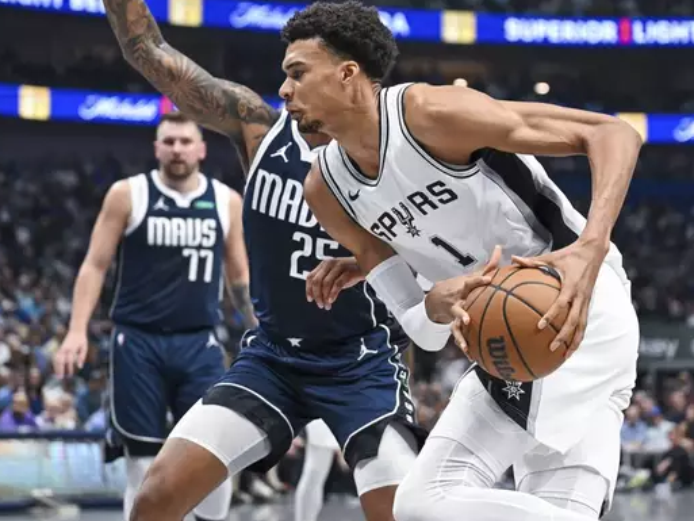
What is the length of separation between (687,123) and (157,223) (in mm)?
21787

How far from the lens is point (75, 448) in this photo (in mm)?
11075

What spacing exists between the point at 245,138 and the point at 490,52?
24394 millimetres

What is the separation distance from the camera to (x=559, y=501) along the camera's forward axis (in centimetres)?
365

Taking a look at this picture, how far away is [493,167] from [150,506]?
62.3 inches

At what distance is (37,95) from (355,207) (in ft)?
68.7

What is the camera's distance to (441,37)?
1023 inches

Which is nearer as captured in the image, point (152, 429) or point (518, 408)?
point (518, 408)

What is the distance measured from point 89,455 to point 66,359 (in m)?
5.61

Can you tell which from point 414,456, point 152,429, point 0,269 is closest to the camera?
point 414,456

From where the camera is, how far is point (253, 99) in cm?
509

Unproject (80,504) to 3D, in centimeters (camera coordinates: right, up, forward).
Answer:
(-228, -209, 1100)

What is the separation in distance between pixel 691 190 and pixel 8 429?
20244mm

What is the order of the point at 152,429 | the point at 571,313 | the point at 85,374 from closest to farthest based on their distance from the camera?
the point at 571,313 < the point at 152,429 < the point at 85,374

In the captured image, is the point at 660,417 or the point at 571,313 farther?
the point at 660,417

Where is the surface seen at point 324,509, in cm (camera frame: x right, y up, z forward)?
(-21, -226, 1162)

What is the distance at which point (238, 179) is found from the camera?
25111 mm

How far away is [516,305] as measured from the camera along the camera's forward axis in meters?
3.18

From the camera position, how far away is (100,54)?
26.8 m

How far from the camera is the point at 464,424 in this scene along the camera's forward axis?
12.1 ft

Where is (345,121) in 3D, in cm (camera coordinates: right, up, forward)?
(0, 41, 372)

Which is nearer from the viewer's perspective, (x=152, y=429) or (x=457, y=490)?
(x=457, y=490)

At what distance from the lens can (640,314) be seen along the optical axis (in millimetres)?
21574
